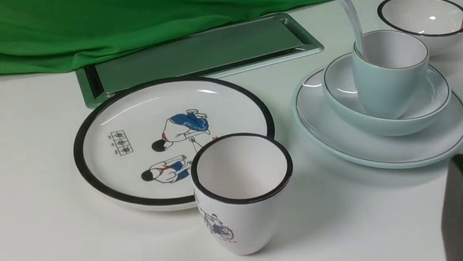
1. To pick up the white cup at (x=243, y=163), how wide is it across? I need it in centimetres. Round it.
about 7cm
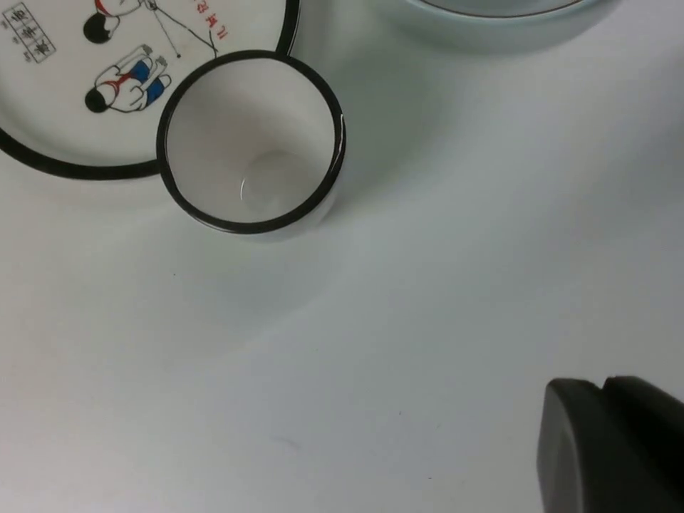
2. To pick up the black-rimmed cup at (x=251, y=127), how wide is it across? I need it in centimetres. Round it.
about 8cm
